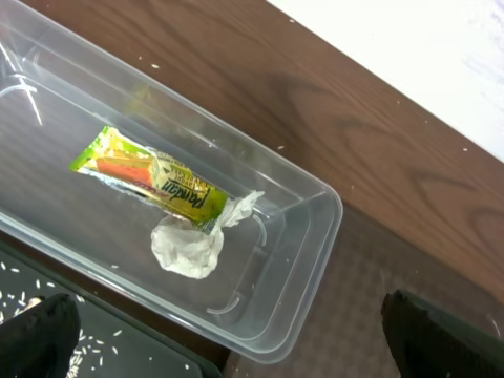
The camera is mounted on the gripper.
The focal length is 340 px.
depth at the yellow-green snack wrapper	11.8 inches
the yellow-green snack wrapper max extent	5.3 inches
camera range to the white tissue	11.3 inches
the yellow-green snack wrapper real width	1.8 inches
